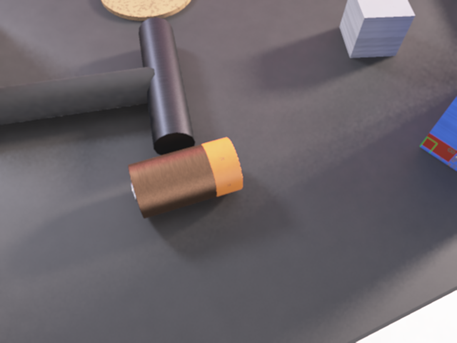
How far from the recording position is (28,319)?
8.17 inches

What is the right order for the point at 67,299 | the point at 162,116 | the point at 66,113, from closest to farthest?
1. the point at 67,299
2. the point at 162,116
3. the point at 66,113

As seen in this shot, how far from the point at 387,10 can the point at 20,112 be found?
267 millimetres

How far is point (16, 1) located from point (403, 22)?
323mm

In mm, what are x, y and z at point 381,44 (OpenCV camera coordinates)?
(119, -98, 304)

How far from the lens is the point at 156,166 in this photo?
21.9 centimetres

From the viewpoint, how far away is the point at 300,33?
328 millimetres

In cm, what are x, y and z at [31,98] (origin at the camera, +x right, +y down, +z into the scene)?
(-12.9, -4.8, 25.6)

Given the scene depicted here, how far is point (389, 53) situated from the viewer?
313 millimetres

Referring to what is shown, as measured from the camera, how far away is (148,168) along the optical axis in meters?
0.219

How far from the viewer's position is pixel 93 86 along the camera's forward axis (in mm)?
261

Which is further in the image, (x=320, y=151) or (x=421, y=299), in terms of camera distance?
(x=320, y=151)

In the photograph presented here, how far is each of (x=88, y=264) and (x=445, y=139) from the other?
23.1 centimetres

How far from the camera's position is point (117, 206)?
0.242 metres

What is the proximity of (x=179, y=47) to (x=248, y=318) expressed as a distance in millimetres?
215

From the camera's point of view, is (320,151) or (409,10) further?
(409,10)

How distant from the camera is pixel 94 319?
0.682 feet
